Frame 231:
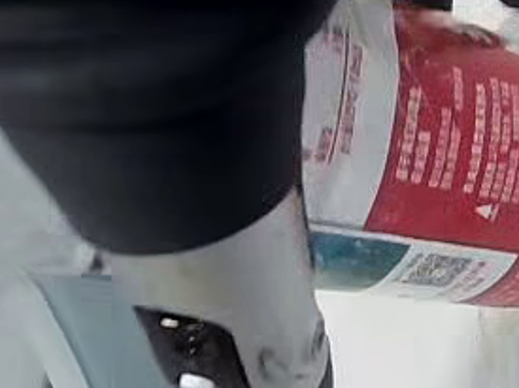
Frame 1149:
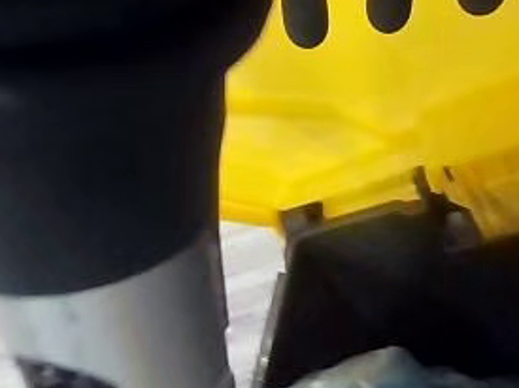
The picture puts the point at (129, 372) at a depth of 0.073 m.
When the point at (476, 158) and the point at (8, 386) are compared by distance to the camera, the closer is the point at (476, 158).
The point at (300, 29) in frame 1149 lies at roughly 0.159 m from the camera.
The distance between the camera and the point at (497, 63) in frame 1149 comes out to 0.303 m.
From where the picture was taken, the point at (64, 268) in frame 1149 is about 0.064 m away.
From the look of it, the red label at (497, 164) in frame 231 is 0.092 m from the camera.
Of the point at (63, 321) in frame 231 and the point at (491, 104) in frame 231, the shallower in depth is the point at (491, 104) in frame 231.
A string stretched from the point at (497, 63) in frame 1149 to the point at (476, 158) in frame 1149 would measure 0.064 m.
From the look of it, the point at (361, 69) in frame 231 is 0.084 m from the camera.
